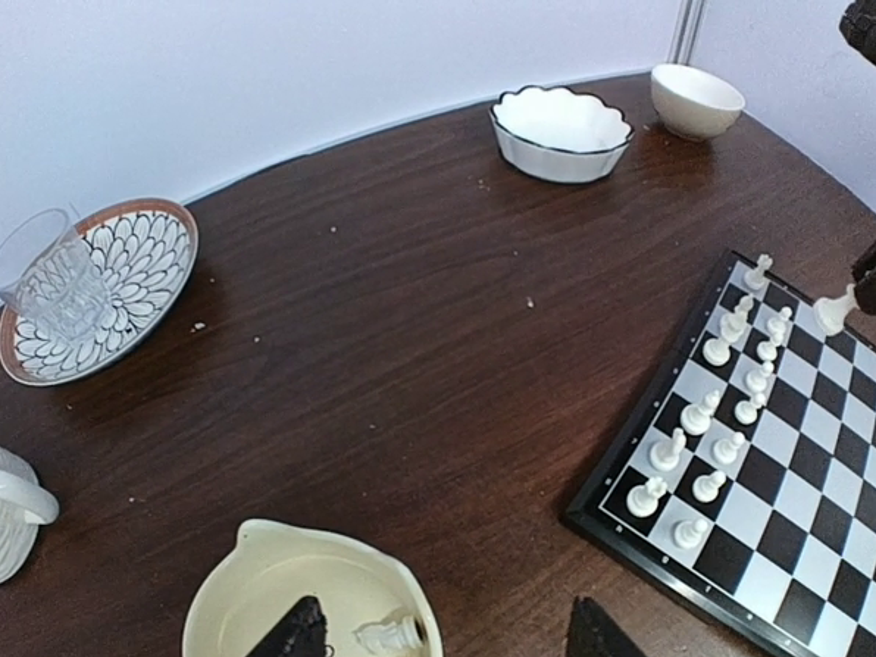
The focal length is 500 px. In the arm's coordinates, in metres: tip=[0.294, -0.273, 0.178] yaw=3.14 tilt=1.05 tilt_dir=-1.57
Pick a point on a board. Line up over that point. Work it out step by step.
Board: at (792, 566)
Where the gripper would land: (448, 654)
Gap right in the image ≈ 0.203 m
Gap up in the image ≈ 0.025 m
Image right, in the arm's axes = (cos(yaw), sin(yaw)) = (cos(3.14), sin(3.14)) = (-1.000, 0.002)
Image up, in the arm's axes = (-sin(yaw), cos(yaw)) = (-0.002, -1.000)
Move = gap right · image right + gap up · image up = 0.203 · (-1.000, 0.002) + 0.025 · (-0.002, -1.000) = (-0.203, -0.025) m
New position = tip + move = (0.294, -0.273) + (-0.203, -0.025) = (0.091, -0.298) m
Distance to move = √((-0.203)² + (-0.025)²) = 0.205 m
Already lined up (within 0.02 m)? 0.205 ≥ 0.02, so no
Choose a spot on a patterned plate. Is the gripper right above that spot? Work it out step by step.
Patterned plate: at (140, 241)
Where the gripper would land: (448, 654)
Gap right in the image ≈ -0.286 m
Gap up in the image ≈ 0.309 m
Image right, in the arm's axes = (cos(yaw), sin(yaw)) = (cos(3.14), sin(3.14)) = (-1.000, 0.002)
Image up, in the arm's axes = (-sin(yaw), cos(yaw)) = (-0.002, -1.000)
Move = gap right · image right + gap up · image up = -0.286 · (-1.000, 0.002) + 0.309 · (-0.002, -1.000) = (0.285, -0.310) m
New position = tip + move = (0.294, -0.273) + (0.285, -0.310) = (0.579, -0.583) m
Distance to move = √(0.285² + (-0.310)²) = 0.421 m
Lined up (within 0.02 m)? 0.421 ≥ 0.02, so no
